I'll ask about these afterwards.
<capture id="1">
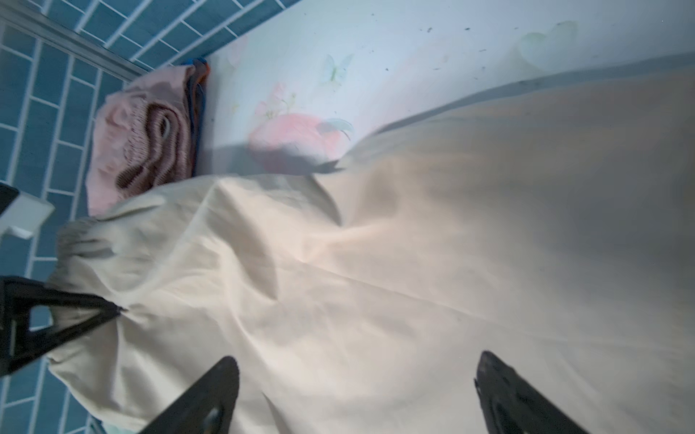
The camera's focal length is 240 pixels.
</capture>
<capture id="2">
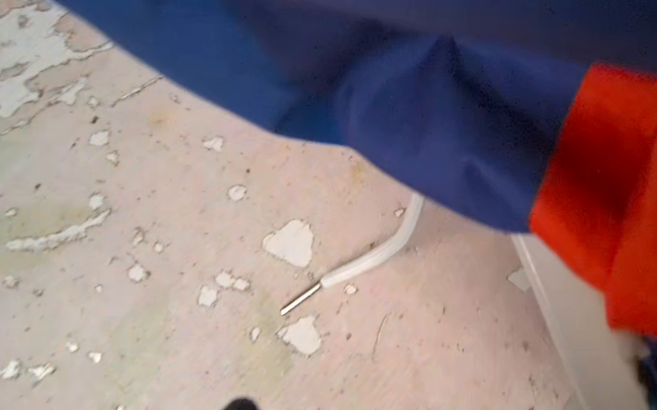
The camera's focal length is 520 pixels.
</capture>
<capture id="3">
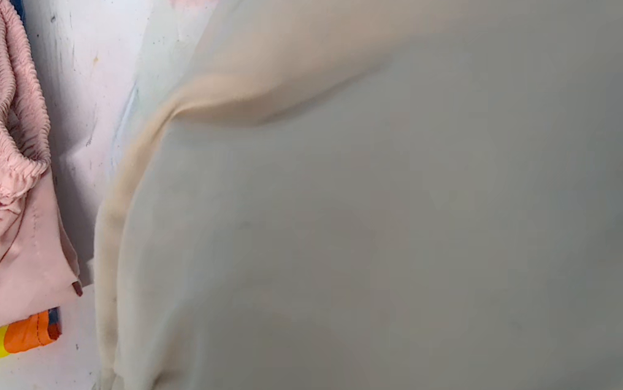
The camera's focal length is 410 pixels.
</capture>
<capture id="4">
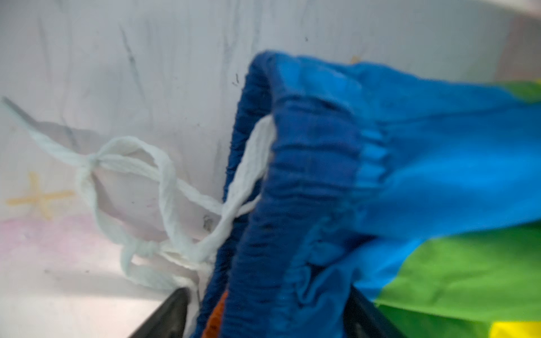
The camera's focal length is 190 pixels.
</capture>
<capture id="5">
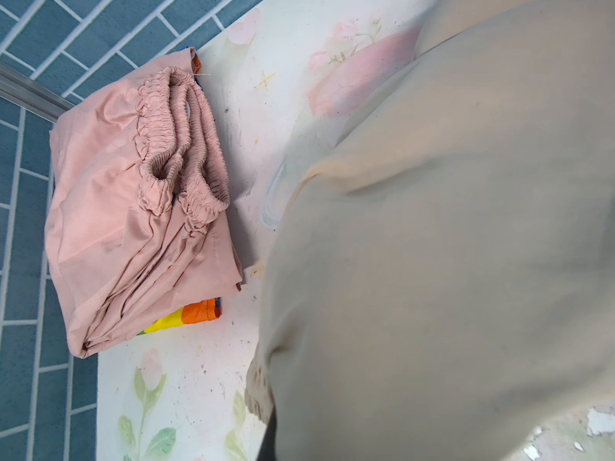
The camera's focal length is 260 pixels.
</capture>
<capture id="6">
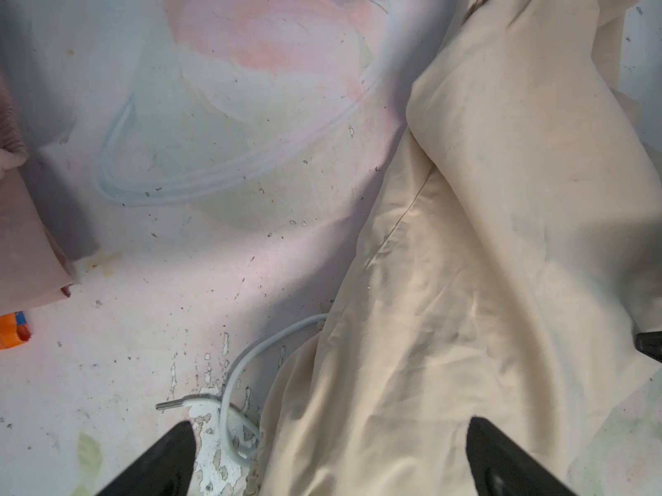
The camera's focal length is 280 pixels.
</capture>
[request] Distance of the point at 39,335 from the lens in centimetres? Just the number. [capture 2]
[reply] 25.2
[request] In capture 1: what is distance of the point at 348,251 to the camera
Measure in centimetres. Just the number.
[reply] 22.3
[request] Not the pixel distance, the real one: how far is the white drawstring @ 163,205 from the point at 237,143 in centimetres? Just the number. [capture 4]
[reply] 4.0
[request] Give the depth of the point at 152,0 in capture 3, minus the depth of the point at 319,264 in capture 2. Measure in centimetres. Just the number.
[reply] 4.2
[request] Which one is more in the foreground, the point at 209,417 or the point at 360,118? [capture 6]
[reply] point at 209,417
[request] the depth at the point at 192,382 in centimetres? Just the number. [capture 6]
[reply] 21.2
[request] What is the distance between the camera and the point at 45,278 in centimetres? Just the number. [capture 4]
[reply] 8.2
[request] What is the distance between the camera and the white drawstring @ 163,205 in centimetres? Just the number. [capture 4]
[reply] 8.1
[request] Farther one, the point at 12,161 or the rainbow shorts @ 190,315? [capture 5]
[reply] point at 12,161
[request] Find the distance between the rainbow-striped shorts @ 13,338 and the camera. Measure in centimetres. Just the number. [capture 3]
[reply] 24.5
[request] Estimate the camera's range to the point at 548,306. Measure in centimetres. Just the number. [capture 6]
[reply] 21.3
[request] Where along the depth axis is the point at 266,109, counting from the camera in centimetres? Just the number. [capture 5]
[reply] 31.6
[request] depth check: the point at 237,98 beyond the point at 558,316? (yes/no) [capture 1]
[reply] Yes.
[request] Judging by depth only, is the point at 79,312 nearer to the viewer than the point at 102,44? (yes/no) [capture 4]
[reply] No.
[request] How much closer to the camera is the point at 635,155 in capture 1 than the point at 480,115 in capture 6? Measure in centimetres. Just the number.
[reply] 7.6
